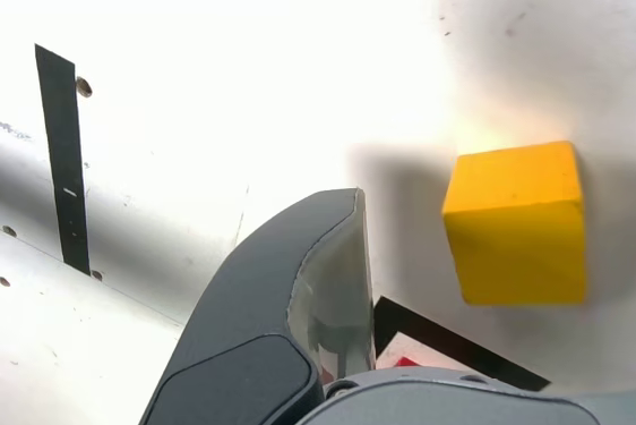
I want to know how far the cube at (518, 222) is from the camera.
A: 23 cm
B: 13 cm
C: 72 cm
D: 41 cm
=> B
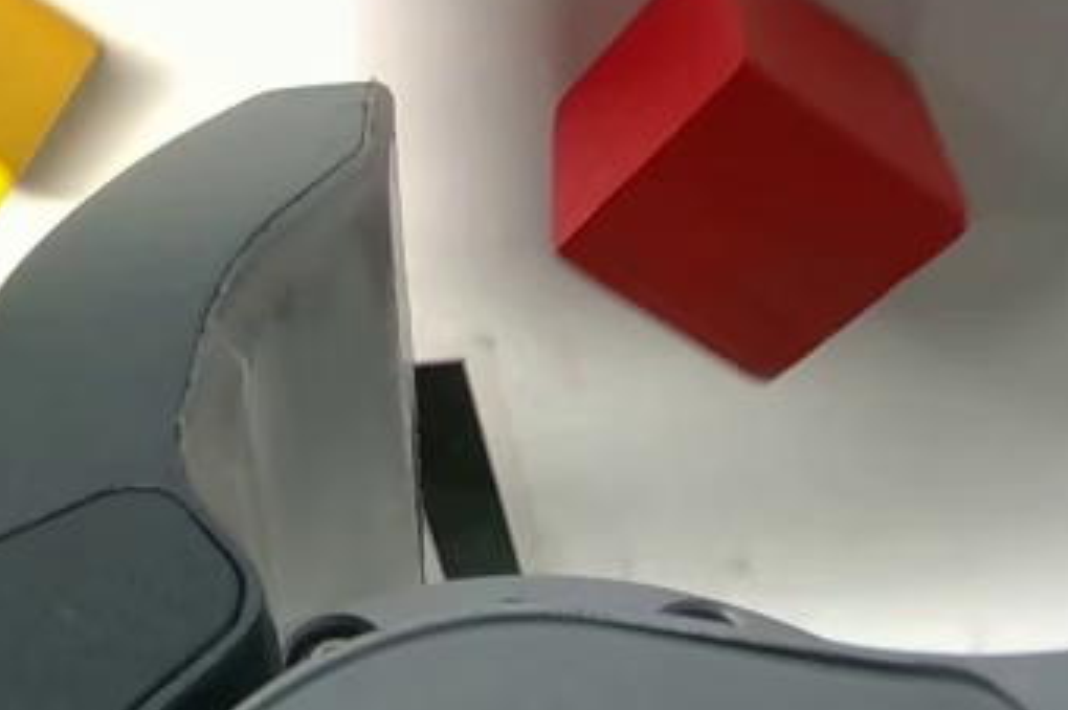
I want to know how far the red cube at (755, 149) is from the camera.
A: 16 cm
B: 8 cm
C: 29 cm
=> A
